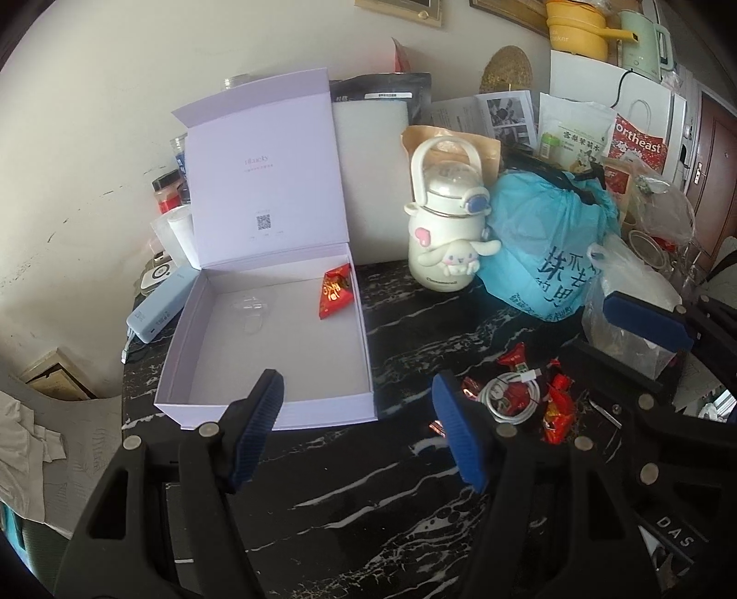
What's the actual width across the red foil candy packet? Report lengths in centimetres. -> 4.2
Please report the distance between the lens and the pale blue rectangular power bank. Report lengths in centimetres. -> 36.4
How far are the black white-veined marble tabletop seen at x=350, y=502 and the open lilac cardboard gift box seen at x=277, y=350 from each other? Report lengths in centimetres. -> 19.5
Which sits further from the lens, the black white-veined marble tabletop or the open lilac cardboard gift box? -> open lilac cardboard gift box
